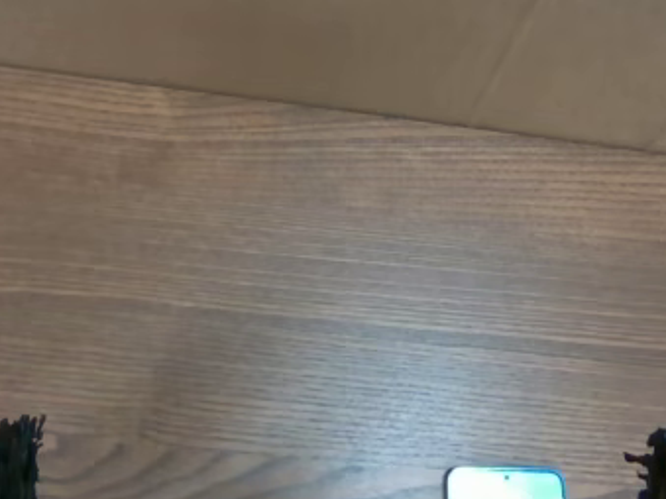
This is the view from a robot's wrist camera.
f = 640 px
[INFO] point (507, 55) distance to camera: 418 millimetres
[INFO] depth at point (468, 433): 416 millimetres
[INFO] real distance point (468, 433) to point (85, 466): 240 millimetres
